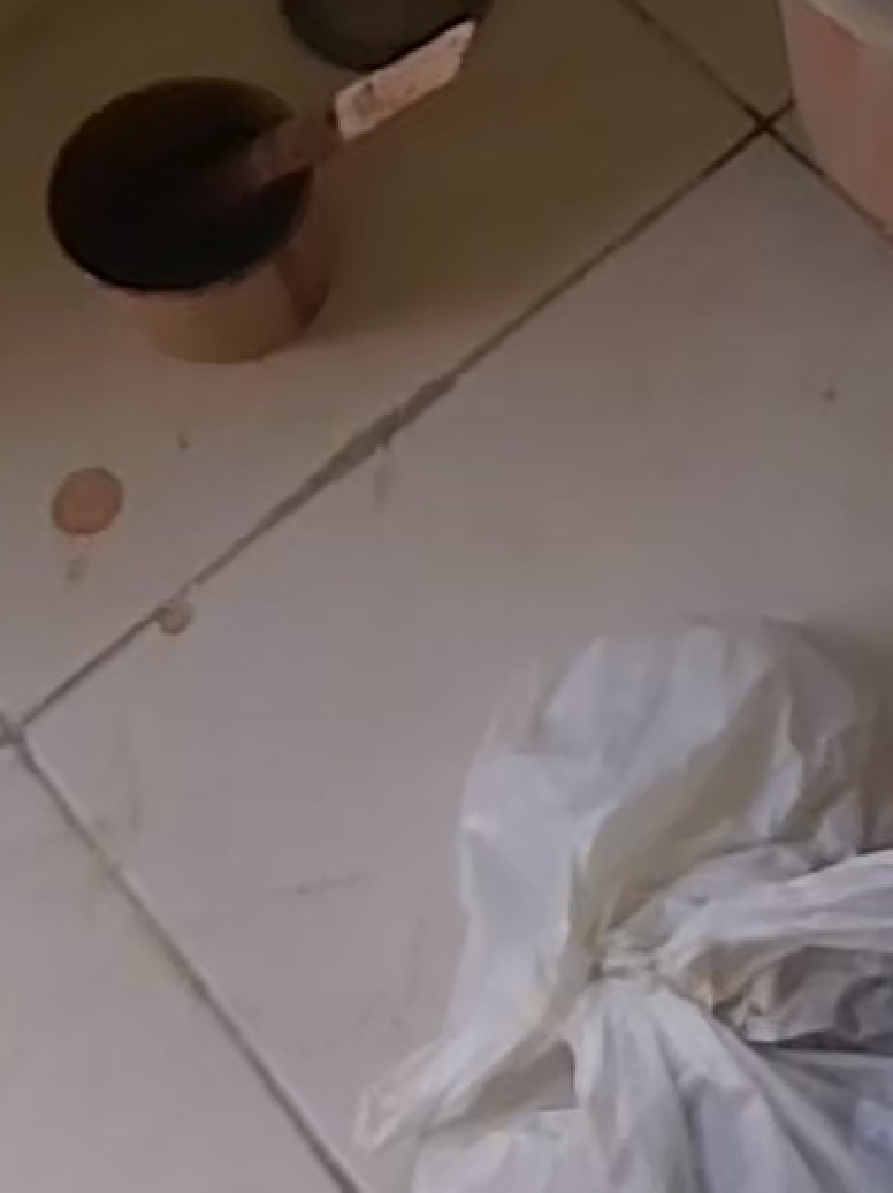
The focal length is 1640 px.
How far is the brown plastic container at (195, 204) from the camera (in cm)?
66.3
